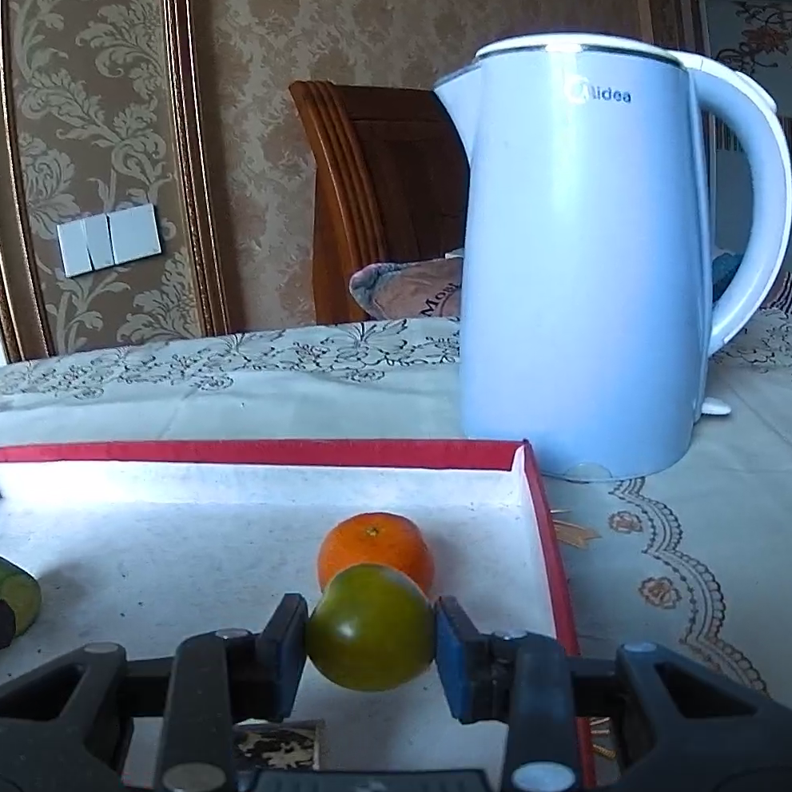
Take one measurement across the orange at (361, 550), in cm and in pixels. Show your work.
Physical span ≈ 4.1 cm
Edges: (320, 549), (431, 554)
Span in pixels = √((431 − 320)² + (554 − 549)²) = 111 px
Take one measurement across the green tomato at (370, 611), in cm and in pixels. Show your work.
Physical span ≈ 3.0 cm
Edges: (370, 563), (370, 690)
Span in pixels = 690 − 563 = 127 px
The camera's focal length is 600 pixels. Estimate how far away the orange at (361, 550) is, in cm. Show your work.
Depth = focal length × physical span / span in pixels = 600 × 4.1 / 111 = 22.2 cm
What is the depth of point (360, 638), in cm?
12.6
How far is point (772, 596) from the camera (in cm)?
20.5
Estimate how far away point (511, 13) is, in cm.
136.2
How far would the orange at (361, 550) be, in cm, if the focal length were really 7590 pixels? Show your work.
Depth = focal length × physical span / span in pixels = 7590 × 4.1 / 111 = 280.4 cm
